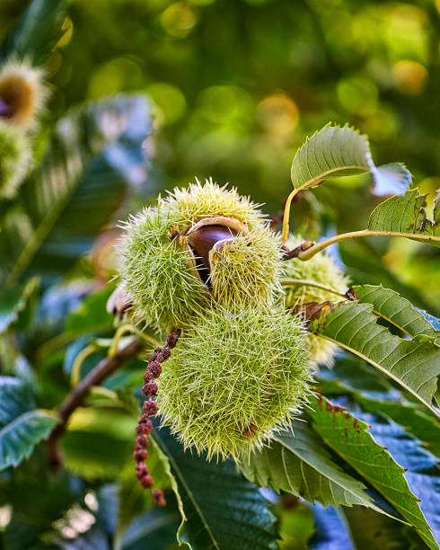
How far is the brown dangling catkin at (151, 412) from where the picture was taken?
Options: 6 in | 3 in | 10 in
10 in

What's the z-distance of the spiky green husk at (234, 379) from the camera?
Options: 20 in | 11 in
11 in

The serrated green leaf at (303, 470) or the thin branch at (84, 392): which one is farther away from the camera?
Options: the serrated green leaf | the thin branch
the thin branch

By how much does the camera's distance to pixel (22, 270) exceed its distance to pixel (239, 265)?
Options: 9 in | 5 in
9 in

Which one is deeper in the image, pixel (434, 359) or pixel (43, 331)?
Options: pixel (43, 331) | pixel (434, 359)
pixel (43, 331)

Can you estimate how far pixel (43, 331) is from the serrated green leaf at (303, 470)?
Options: 5 in | 10 in
10 in

